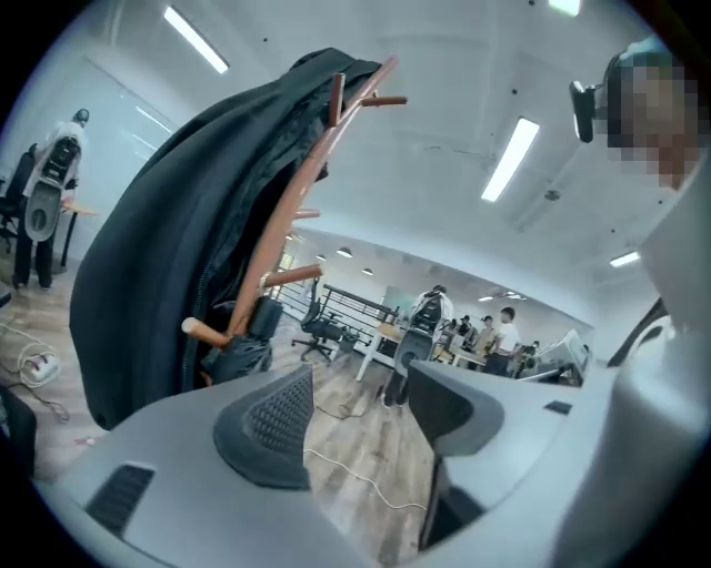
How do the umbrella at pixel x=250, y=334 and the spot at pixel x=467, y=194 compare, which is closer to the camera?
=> the umbrella at pixel x=250, y=334
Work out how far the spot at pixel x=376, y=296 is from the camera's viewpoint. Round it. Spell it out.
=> four hundred eleven centimetres
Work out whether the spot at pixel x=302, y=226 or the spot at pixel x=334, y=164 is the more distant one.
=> the spot at pixel x=302, y=226
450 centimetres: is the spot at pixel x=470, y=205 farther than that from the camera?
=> no
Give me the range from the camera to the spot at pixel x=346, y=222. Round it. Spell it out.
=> three hundred sixty-eight centimetres
